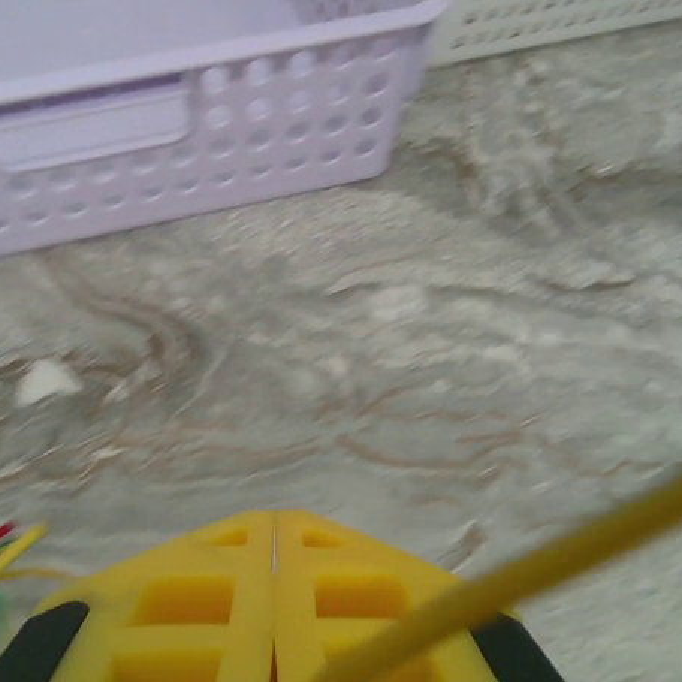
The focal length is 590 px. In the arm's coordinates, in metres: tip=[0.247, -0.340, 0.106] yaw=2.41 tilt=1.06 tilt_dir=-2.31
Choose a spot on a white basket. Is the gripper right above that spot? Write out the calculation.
White basket: at (512, 8)
Going straight down, the gripper lands at: (269, 629)
Offset right in the image ≈ 0.113 m
Offset up in the image ≈ 0.252 m
Image right, in the arm's axes = (cos(yaw), sin(yaw)) = (cos(2.41), sin(2.41)) = (-0.744, 0.668)
Image up, in the arm's axes = (-sin(yaw), cos(yaw)) = (-0.668, -0.744)
Move = offset right · image right + offset up · image up = 0.113 · (-0.744, 0.668) + 0.252 · (-0.668, -0.744) = (-0.252, -0.112) m
Goal = tip + move = (0.247, -0.340) + (-0.252, -0.112) = (-0.005, -0.452) m
Length of the move = √((-0.252)² + (-0.112)²) = 0.276 m
Lined up (within 0.02 m)? 0.276 ≥ 0.02, so no
